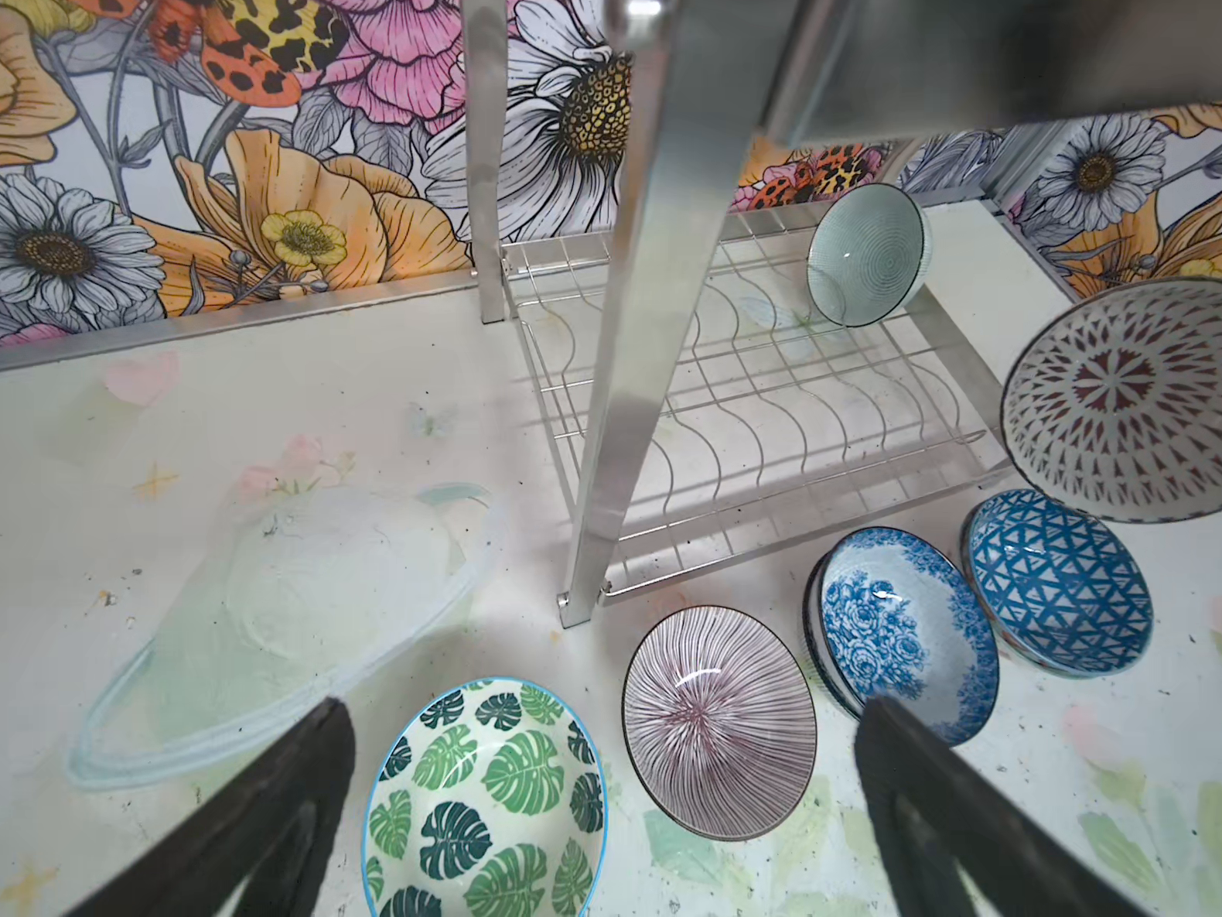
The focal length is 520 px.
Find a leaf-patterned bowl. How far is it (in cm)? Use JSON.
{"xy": [482, 799], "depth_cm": 30.6}
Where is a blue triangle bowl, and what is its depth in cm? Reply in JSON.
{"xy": [1057, 583], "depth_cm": 38.8}
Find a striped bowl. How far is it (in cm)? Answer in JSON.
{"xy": [721, 724], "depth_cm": 33.5}
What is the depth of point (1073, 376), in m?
0.291
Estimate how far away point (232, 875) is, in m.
0.063
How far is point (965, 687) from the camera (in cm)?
31.9
